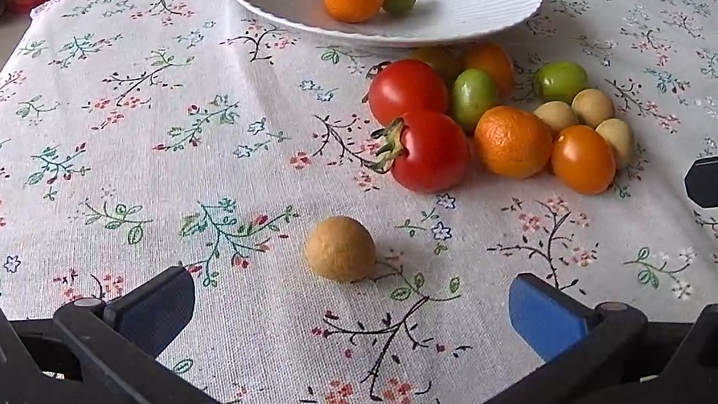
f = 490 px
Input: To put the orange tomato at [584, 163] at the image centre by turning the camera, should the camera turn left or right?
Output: right
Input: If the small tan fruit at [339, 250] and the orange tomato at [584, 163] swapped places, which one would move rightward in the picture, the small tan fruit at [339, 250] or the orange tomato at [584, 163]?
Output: the small tan fruit
